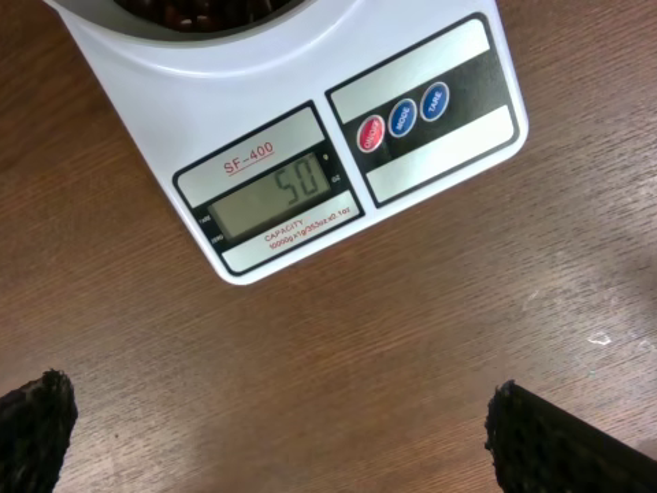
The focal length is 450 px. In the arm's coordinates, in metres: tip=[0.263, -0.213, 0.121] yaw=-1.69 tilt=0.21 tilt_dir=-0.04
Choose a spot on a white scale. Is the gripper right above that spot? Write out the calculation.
White scale: at (308, 121)
Spot straight below the gripper: (292, 259)
Error right in the image ≈ 0.007 m
Error up in the image ≈ 0.061 m
Image right, in the arm's axes = (cos(yaw), sin(yaw)) = (cos(-1.69), sin(-1.69)) = (-0.119, -0.993)
Image up, in the arm's axes = (-sin(yaw), cos(yaw)) = (0.993, -0.119)
Move = error right × image right + error up × image up = 0.007 × (-0.119, -0.993) + 0.061 × (0.993, -0.119) = (0.060, -0.014) m
Goal = tip + move = (0.263, -0.213) + (0.060, -0.014) = (0.323, -0.227) m
Length of the move = √(0.060² + (-0.014)²) = 0.062 m
Lined up (within 0.02 m)? 0.062 ≥ 0.02, so no
